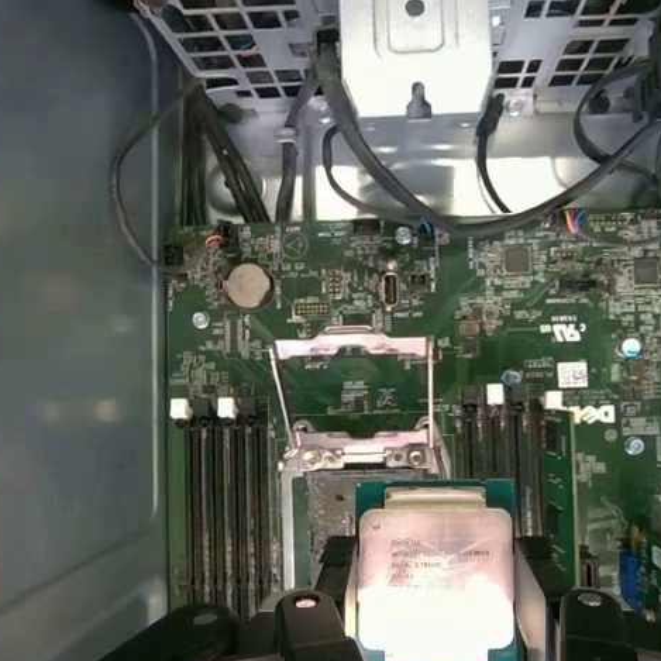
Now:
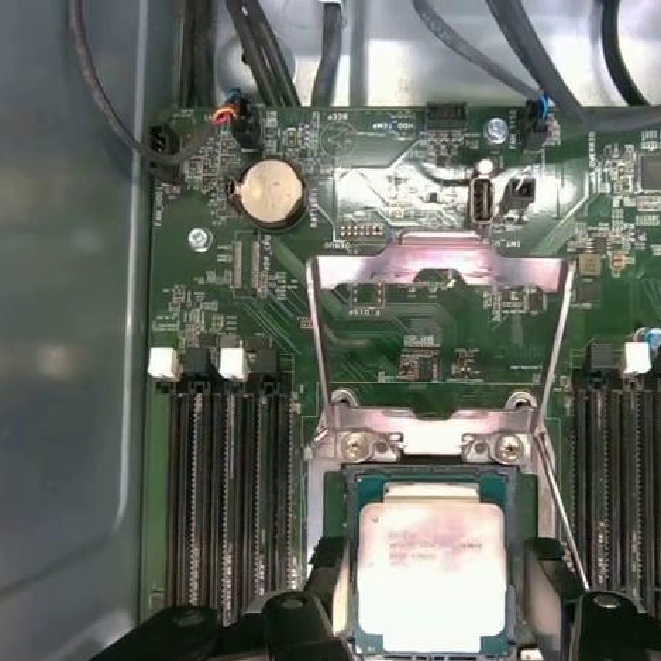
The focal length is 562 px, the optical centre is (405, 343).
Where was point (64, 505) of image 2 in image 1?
[120, 505]
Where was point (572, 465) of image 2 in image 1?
[461, 466]
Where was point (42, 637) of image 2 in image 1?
[113, 588]
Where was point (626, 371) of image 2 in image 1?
[488, 403]
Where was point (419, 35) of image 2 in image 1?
[349, 163]
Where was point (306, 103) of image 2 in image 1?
[272, 214]
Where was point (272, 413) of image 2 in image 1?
[255, 439]
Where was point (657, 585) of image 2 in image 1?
hidden
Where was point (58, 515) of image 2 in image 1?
[118, 512]
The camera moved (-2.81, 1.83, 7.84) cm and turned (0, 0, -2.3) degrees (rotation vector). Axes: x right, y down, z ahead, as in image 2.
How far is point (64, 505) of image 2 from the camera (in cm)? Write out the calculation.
In image 1: (120, 505)
Lens distortion: small
Corrected for the turn = (120, 505) rotated by (0, 0, 2.3) degrees = (114, 493)
Disparity in x = 114 - 64 = 50 px
Pixels from centre = 114 - 405 = -291 px
Depth = (focal length · move right - pixels from centre · move ahead) / disparity = (562 · (-2.81) - (-291) · 7.84) / 50 = (-1579.22 - (-2281.44)) / 50 = 702.22 / 50 = 14.0 cm
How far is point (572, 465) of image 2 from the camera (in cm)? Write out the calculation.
In image 1: (461, 466)
Lens distortion: small
Corrected for the turn = (461, 466) rotated by (0, 0, 2.3) degrees = (456, 468)
Disparity in x = 456 - 572 = -116 px
Pixels from centre = 456 - 405 = 51 px
Depth = (focal length · move right - pixels from centre · move ahead) / disparity = (562 · (-2.81) - 51 · 7.84) / (-116) = (-1579.22 - 399.84) / (-116) = -1979.06 / (-116) = 17.1 cm
